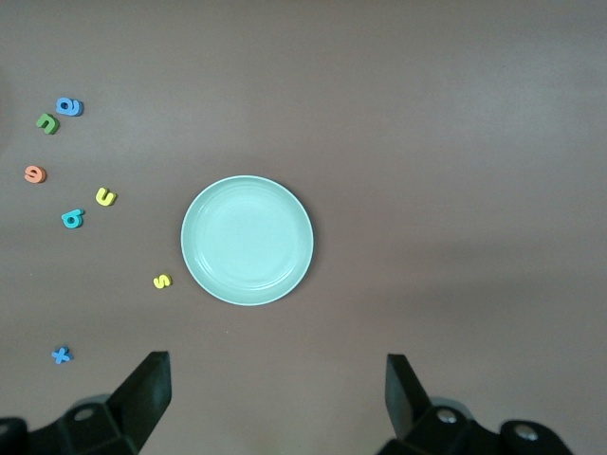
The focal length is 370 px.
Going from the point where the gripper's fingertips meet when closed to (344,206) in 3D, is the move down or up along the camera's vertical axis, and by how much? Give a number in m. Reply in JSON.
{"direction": "up", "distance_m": 0.095}

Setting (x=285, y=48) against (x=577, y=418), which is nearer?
(x=285, y=48)

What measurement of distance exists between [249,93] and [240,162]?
102 mm

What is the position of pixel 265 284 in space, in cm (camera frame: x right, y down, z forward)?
(-6.4, 8.8, 57.6)

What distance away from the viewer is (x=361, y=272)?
1.903ft

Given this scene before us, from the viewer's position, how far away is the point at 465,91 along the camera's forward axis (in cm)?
53.5

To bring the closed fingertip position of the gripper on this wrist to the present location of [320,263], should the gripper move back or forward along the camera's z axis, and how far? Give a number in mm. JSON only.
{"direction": "forward", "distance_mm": 415}

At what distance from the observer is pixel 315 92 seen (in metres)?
0.537

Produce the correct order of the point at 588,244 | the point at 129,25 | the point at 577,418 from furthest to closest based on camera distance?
1. the point at 577,418
2. the point at 588,244
3. the point at 129,25

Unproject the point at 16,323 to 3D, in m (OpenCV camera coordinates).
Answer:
(-0.478, 0.157, 0.601)

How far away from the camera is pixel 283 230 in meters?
0.565

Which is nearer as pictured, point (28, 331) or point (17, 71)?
point (17, 71)

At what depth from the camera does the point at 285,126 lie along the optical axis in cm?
54.5

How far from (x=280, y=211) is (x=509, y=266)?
0.372m

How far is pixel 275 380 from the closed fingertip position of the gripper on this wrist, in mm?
490

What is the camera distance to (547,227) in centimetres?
56.6

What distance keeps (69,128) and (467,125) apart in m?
0.596

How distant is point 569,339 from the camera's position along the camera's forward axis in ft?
1.951

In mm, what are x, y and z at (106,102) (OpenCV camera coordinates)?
(-297, -188, 542)

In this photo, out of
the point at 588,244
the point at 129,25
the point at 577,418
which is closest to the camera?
the point at 129,25

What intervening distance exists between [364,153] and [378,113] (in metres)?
0.061

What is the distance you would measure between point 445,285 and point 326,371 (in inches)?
9.39

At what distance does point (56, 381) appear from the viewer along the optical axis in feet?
2.025

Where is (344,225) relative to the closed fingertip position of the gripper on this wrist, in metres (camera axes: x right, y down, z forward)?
(0.071, -0.066, 0.404)

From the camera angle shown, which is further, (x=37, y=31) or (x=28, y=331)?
(x=28, y=331)

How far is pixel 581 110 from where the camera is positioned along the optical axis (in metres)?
0.538

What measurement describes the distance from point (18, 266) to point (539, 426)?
71.7 cm
